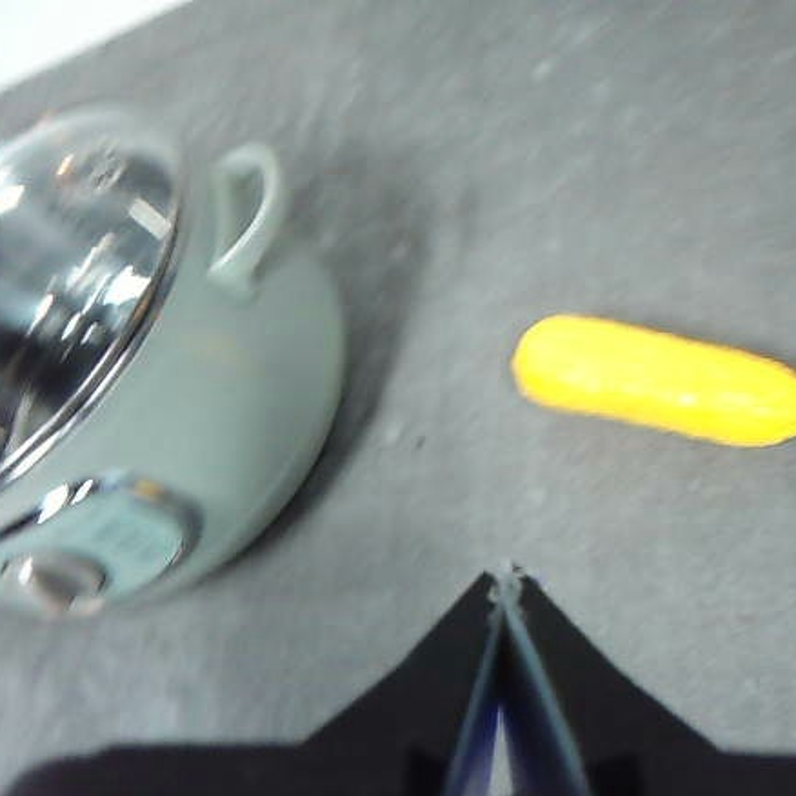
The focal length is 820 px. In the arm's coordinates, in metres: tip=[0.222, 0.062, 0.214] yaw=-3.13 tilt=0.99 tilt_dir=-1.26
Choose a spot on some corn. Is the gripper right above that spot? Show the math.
Corn: pixel (666, 382)
Spot straight below the gripper: (746, 784)
Gap right in the picture ~ -0.002 m
Gap up in the picture ~ 0.148 m
Picture right, in the arm's axes = (cos(yaw), sin(yaw)) = (cos(-3.13), sin(-3.13)) = (-1.000, -0.012)
Picture up, in the arm's axes = (-sin(yaw), cos(yaw)) = (0.012, -1.000)
Move = gap right * picture right + gap up * picture up = -0.002 * (-1.000, -0.012) + 0.148 * (0.012, -1.000) = (0.004, -0.148) m
Target = tip + move = (0.222, 0.062) + (0.004, -0.148) = (0.226, -0.086) m
Distance to move = sqrt(0.004**2 + (-0.148)**2) = 0.148 m
Lined up (within 0.02 m)? 0.148 >= 0.02, so no
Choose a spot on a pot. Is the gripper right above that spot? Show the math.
Pot: pixel (206, 437)
Spot straight below the gripper: (746, 784)
Gap right in the picture ~ -0.197 m
Gap up in the picture ~ 0.141 m
Picture right, in the arm's axes = (cos(yaw), sin(yaw)) = (cos(-3.13), sin(-3.13)) = (-1.000, -0.012)
Picture up, in the arm's axes = (-sin(yaw), cos(yaw)) = (0.012, -1.000)
Move = gap right * picture right + gap up * picture up = -0.197 * (-1.000, -0.012) + 0.141 * (0.012, -1.000) = (0.199, -0.139) m
Target = tip + move = (0.222, 0.062) + (0.199, -0.139) = (0.421, -0.077) m
Distance to move = sqrt(0.199**2 + (-0.139)**2) = 0.243 m
Lined up (within 0.02 m)? 0.243 >= 0.02, so no
